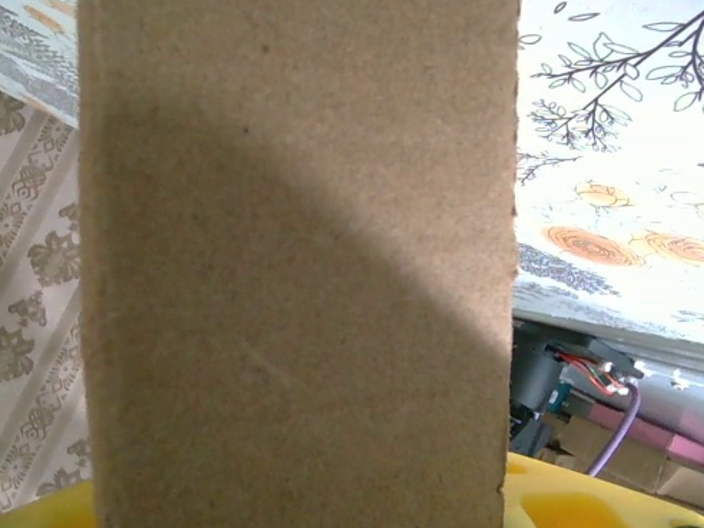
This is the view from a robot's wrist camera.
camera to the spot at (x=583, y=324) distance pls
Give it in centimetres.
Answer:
39.1 cm or so.
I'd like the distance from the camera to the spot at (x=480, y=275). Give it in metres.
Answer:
Estimated at 0.058 m.
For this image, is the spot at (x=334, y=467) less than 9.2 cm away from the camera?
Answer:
Yes.
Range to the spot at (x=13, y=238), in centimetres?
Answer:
It's 67.2 cm away.
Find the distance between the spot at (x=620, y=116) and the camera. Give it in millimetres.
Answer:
It's roughly 128 mm from the lens.
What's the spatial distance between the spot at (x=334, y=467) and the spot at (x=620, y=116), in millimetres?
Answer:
Around 109 mm.
